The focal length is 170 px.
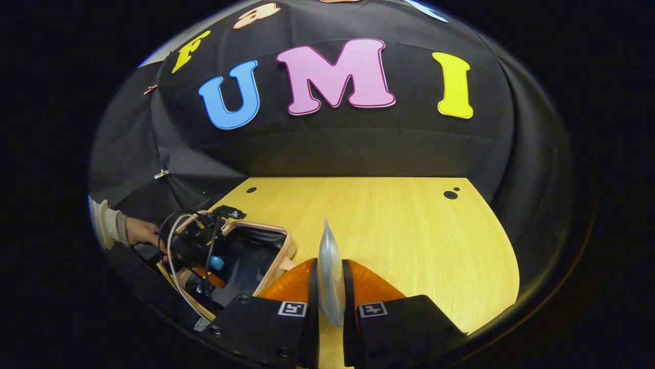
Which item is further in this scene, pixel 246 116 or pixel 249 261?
pixel 246 116

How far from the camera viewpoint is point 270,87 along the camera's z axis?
0.465m

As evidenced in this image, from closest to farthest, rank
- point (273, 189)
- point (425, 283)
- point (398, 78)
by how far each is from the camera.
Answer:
point (425, 283), point (398, 78), point (273, 189)

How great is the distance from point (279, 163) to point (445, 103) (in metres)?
0.743

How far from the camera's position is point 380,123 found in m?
0.500

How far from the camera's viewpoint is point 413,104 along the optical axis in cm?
42.4

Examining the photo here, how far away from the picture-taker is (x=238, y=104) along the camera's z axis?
1.676 ft

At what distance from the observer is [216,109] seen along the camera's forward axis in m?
0.529

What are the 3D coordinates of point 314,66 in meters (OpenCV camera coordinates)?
(-0.045, -0.461, 0.398)

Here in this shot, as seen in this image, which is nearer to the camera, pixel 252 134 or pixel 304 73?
pixel 304 73

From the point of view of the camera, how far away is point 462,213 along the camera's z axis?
1.281ft

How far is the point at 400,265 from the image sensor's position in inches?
12.19

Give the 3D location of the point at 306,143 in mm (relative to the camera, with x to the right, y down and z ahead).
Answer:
(-87, -204, 617)

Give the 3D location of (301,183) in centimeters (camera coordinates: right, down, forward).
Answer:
(-12.1, -2.7, 71.8)

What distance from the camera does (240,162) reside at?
750mm

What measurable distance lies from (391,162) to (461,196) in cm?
32.3

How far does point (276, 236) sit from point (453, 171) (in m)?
0.728

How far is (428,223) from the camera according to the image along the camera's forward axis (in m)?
0.400

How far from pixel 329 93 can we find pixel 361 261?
0.569 meters

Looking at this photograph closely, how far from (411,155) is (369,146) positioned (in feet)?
0.556

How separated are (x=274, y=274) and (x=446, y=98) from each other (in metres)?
0.761

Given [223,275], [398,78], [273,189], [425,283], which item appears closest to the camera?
[425,283]

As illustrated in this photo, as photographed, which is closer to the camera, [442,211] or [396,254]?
[396,254]
